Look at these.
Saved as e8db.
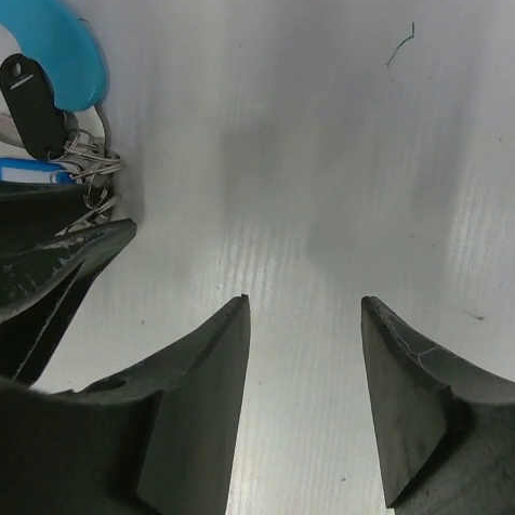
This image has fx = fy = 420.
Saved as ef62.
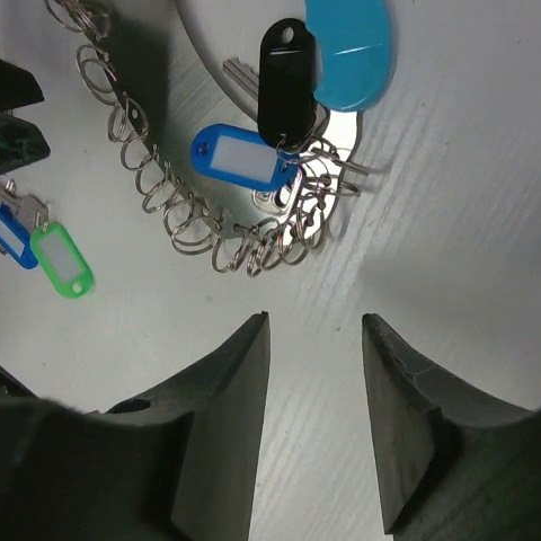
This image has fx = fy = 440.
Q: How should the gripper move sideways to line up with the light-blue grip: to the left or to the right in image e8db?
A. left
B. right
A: A. left
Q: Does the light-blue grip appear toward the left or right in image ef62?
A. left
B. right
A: B. right
